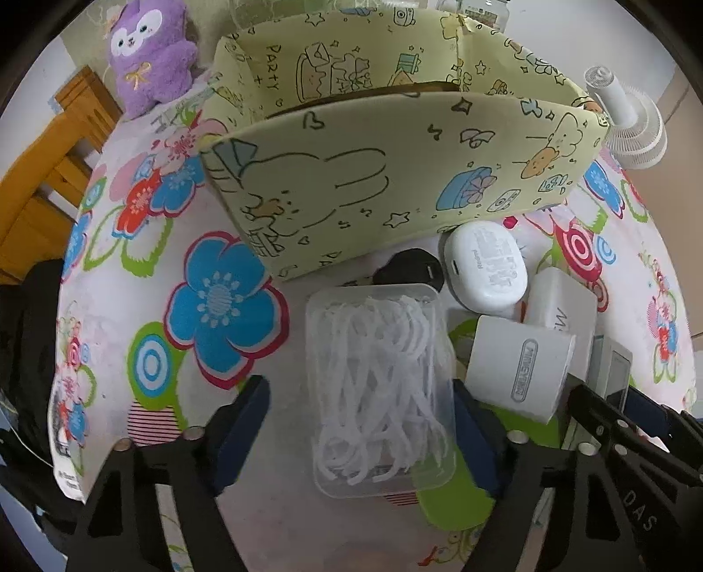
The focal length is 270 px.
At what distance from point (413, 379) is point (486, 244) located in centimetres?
8.3

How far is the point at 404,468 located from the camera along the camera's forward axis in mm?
94

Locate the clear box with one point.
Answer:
(377,387)

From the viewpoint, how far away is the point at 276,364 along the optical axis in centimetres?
13.4

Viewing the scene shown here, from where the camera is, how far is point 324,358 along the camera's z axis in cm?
10.8

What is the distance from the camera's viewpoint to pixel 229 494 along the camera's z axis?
11.4 centimetres

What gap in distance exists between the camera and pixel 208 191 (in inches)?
6.50

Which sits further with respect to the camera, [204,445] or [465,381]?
[465,381]

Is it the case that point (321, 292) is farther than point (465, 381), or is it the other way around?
point (321, 292)

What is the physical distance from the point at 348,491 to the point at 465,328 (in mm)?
105

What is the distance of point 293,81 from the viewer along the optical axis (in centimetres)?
14.0

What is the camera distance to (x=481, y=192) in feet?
0.36

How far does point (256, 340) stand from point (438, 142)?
12.4cm

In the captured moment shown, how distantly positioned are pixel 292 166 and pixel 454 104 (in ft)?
0.17

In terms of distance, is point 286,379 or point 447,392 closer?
point 447,392

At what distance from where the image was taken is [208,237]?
15.4 cm

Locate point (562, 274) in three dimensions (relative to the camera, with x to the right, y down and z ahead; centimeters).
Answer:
(11.8, -1.8, 11.9)

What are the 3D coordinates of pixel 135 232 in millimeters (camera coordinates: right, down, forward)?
(-179, -61, 160)
